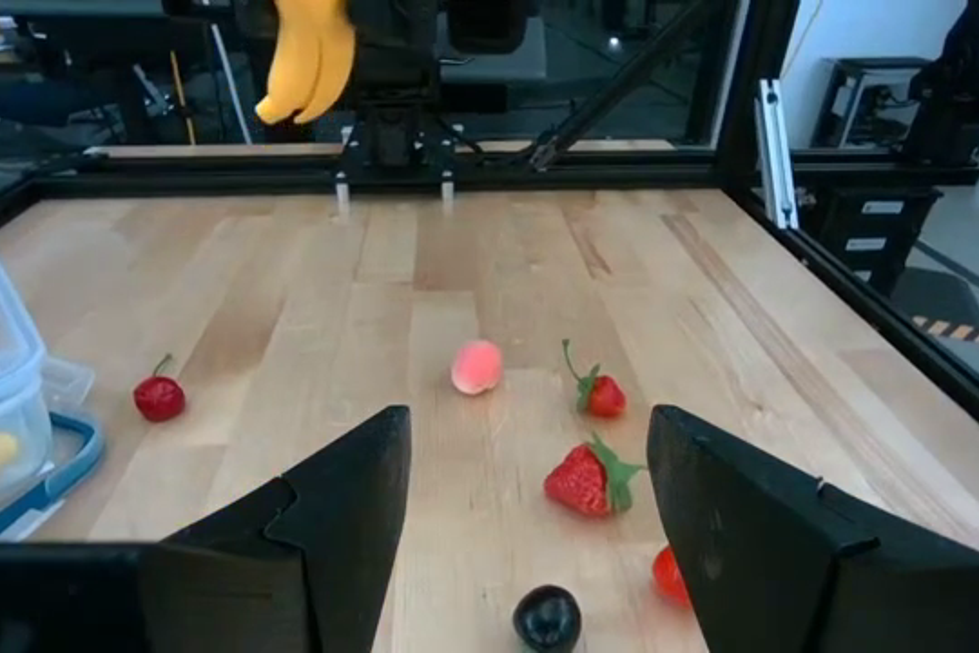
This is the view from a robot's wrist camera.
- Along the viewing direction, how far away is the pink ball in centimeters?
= 34.1
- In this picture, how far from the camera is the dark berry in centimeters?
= 21.4
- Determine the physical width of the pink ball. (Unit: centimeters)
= 2.9
